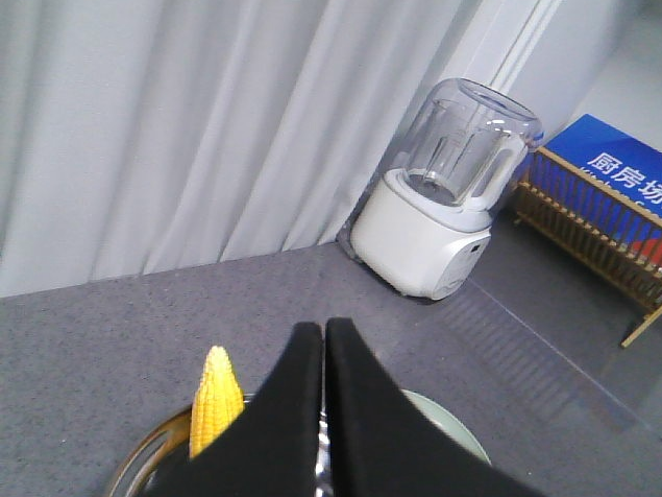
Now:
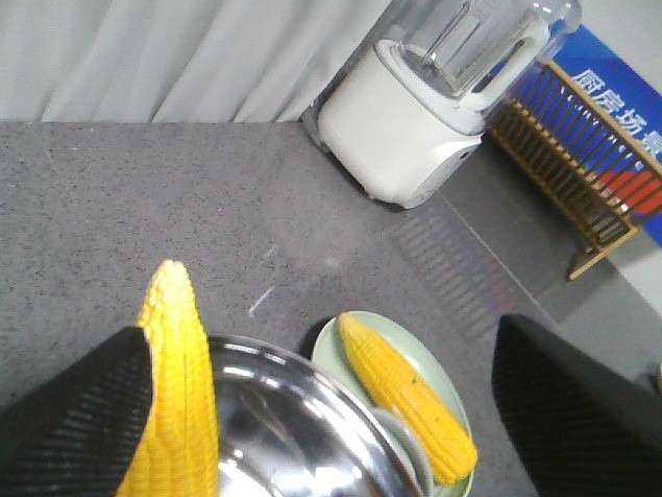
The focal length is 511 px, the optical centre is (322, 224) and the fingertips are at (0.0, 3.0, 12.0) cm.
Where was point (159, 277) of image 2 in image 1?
[209, 356]
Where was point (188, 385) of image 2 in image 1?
[229, 417]
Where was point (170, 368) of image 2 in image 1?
[218, 407]
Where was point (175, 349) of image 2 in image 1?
[220, 395]
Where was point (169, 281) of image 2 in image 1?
[215, 357]
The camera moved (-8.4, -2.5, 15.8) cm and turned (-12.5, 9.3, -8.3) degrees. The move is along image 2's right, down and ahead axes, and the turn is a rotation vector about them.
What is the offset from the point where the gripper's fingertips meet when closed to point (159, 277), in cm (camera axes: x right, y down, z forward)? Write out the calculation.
Match in image 1: (209, 356)
Lens distortion: small
Without the rotation = (209, 356) rotated by (12.5, -9.3, 8.3) degrees = (112, 222)
Shift in y = 222 − 277 = -55 px
Pixels from centre = 222 − 224 = -2 px
Depth = (focal length × move down − pixels from centre × move ahead) / shift = (511 × (-2.5) − (-2) × 15.8) / (-55) = (-1277.5 − (-31.6)) / (-55) = -1245.9 / (-55) = 22.7 cm
Right of the camera = (x − centre x) × depth / focal length = (159 − 322) × 22.7 / 511 = -7.2 cm
Down from the camera = (y − centre y) × depth / focal length = (277 − 224) × 22.7 / 511 = 2.4 cm
Offset = (right, down, depth) − fingertips = (-7.2, 2.4, 22.7) − (0.0, 3.0, 12.0) = (-7.2, -0.6, 10.7) cm
Between the fingers? no
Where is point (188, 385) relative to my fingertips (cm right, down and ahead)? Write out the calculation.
Match in image 1: (229, 417)
Lens distortion: small
Without the rotation = (229, 417) rotated by (12.5, -9.3, 8.3) degrees = (128, 283)
Shift in y = 283 − 385 = -102 px
Pixels from centre = 283 − 224 = 59 px
Depth = (focal length × move down − pixels from centre × move ahead) / shift = (511 × (-2.5) − 59 × 15.8) / (-102) = (-1277.5 − 932.2) / (-102) = -2209.7 / (-102) = 21.7 cm
Right of the camera = (x − centre x) × depth / focal length = (188 − 322) × 21.7 / 511 = -5.7 cm
Down from the camera = (y − centre y) × depth / focal length = (385 − 224) × 21.7 / 511 = 6.8 cm
Offset = (right, down, depth) − fingertips = (-5.7, 6.8, 21.7) − (0.0, 3.0, 12.0) = (-5.7, 3.8, 9.7) cm
Between the fingers? no
